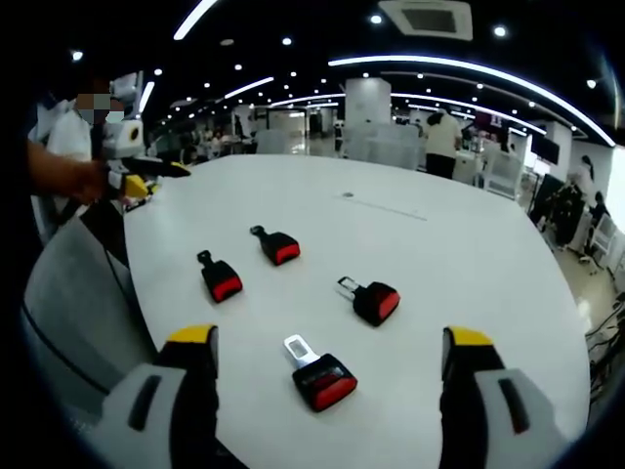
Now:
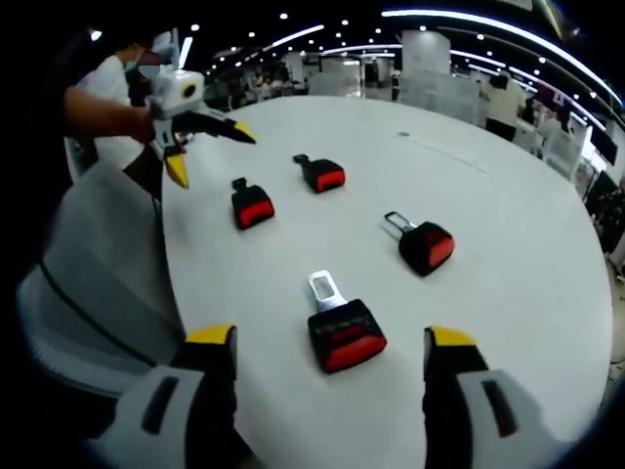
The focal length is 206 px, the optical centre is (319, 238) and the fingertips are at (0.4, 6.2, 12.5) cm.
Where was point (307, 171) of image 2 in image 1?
[265, 244]
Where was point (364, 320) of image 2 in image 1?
[337, 368]
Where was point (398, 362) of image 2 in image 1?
[367, 396]
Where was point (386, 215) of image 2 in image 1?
[339, 281]
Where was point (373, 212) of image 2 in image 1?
[328, 278]
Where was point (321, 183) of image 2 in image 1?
[280, 256]
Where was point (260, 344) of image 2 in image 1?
[256, 399]
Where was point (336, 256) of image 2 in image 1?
[302, 320]
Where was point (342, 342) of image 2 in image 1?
[323, 387]
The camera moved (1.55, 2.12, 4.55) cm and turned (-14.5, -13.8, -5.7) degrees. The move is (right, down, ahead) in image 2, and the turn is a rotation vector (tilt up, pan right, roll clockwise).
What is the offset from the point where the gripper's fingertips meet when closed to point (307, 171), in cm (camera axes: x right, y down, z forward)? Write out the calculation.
Match in image 1: (265, 244)
Lens distortion: too large to triangulate
Depth by eye ≈ 30.5 cm
Right of the camera ≈ -2.0 cm
Down from the camera ≈ -10.4 cm
Offset = (right, down, depth) - fingertips = (-2.0, -10.4, 30.5) - (0.4, 6.2, 12.5) = (-2.4, -16.6, 18.0) cm
Between the fingers? no
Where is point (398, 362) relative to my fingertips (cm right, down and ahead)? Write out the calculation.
Match in image 1: (367, 396)
Lens distortion: too large to triangulate
Depth by eye ≈ 13.1 cm
Right of the camera ≈ 6.1 cm
Down from the camera ≈ 9.6 cm
Offset = (right, down, depth) - fingertips = (6.1, 9.6, 13.1) - (0.4, 6.2, 12.5) = (5.7, 3.4, 0.6) cm
Between the fingers? no
